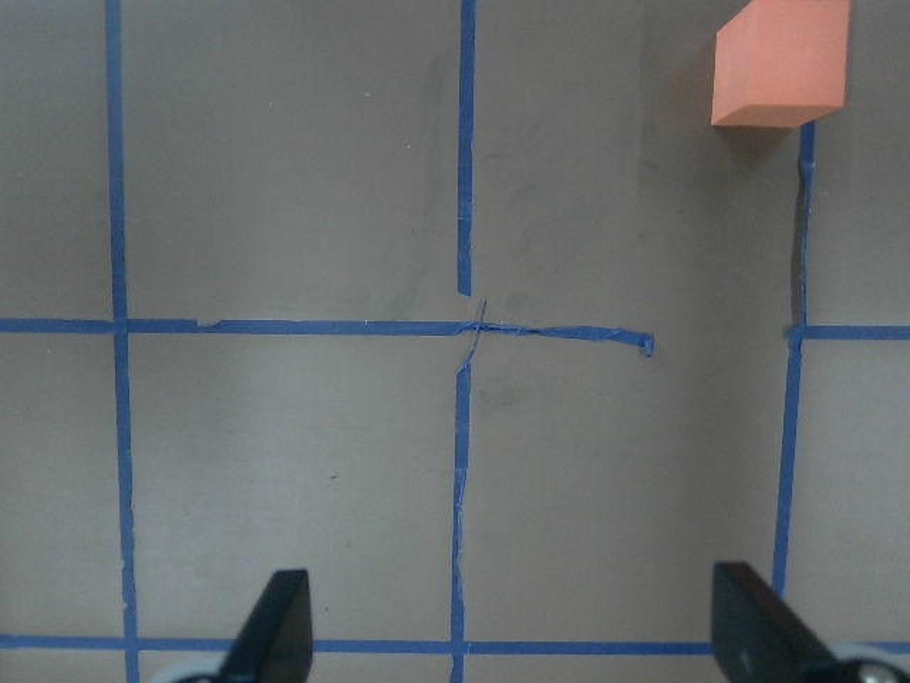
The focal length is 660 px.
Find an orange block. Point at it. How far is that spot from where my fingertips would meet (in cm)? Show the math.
Where the fingertips would meet: at (506, 581), depth: about 16.0 cm
Orange block: at (782, 49), depth: about 39.7 cm
Ahead = object depth - fingertip depth = 39.7 - 16.0 = 23.7 cm
Right of the fingertips: about 18.5 cm
Down from the fingertips: about -23.6 cm
Distance = sqrt(ahead^2 + right^2 + down^2) = sqrt(23.7^2 + 18.5^2 + (-23.6)^2) = 38.2 cm
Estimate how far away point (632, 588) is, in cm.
49.2
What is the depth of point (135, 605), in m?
0.491
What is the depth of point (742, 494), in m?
0.485
